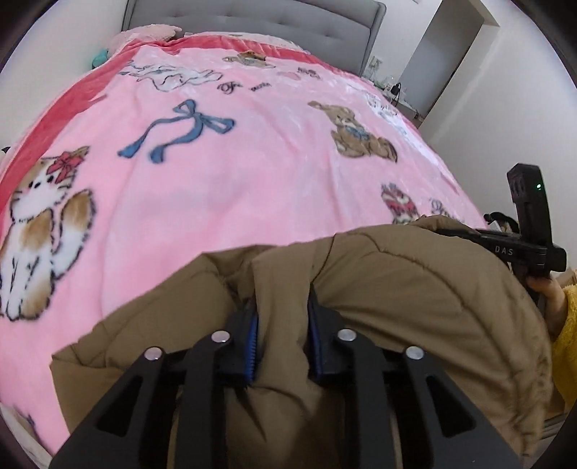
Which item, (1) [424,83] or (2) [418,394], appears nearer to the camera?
(2) [418,394]

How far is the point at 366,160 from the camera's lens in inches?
14.35

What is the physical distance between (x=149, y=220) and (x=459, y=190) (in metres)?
0.747

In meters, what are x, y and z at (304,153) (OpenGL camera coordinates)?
(0.026, 0.134, -0.312)

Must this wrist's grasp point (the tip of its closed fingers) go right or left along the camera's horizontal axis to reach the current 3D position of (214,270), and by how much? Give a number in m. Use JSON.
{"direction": "left", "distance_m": 0.049}

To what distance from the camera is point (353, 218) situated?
0.266 metres

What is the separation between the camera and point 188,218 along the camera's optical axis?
192 millimetres

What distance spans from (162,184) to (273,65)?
679mm

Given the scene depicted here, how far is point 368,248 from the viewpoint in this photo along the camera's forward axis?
0.416 ft

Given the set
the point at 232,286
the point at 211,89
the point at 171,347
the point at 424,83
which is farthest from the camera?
the point at 424,83

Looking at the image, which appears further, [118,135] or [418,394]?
[118,135]

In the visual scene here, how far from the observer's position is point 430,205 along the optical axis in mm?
363

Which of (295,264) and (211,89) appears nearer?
(295,264)

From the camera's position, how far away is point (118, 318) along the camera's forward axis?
0.112 meters

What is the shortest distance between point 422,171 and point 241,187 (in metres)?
0.434

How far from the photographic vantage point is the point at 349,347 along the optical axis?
0.227 feet

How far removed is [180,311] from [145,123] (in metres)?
0.295

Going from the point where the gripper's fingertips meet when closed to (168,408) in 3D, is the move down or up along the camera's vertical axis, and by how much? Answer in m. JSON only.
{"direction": "down", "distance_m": 0.019}

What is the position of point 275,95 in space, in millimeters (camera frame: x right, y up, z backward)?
(-25, 329, -420)

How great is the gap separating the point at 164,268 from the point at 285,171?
0.618 feet

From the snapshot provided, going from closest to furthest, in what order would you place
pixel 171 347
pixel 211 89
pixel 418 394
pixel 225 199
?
pixel 418 394 < pixel 171 347 < pixel 225 199 < pixel 211 89

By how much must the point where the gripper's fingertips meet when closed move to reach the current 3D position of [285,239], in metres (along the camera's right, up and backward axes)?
(-0.001, 0.039, -0.089)

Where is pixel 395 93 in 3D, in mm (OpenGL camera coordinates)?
(737, 1012, -1127)

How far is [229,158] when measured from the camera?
0.253m

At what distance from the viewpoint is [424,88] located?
2.298 m

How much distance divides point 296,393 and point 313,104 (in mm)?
531

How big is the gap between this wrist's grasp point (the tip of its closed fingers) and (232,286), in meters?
0.036
